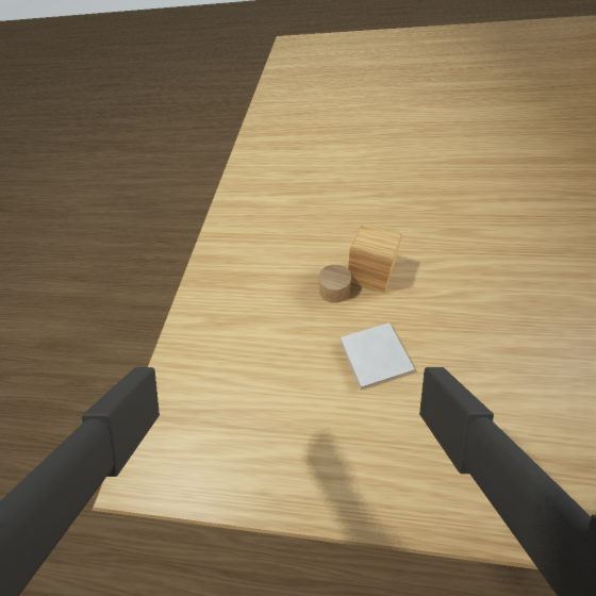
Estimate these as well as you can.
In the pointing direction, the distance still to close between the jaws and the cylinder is 16.9 centimeters.
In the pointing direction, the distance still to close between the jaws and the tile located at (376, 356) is 12.6 centimeters.
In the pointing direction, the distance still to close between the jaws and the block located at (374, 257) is 15.4 centimeters.
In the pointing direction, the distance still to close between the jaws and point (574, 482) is 5.4 centimeters.
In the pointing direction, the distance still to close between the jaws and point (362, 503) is 5.6 centimeters.
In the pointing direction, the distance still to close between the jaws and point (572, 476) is 5.7 centimeters.
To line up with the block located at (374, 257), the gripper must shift right.
